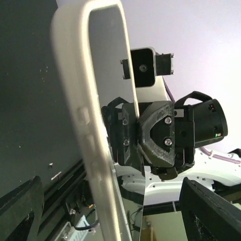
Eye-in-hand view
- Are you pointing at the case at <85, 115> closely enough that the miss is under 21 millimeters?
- No.
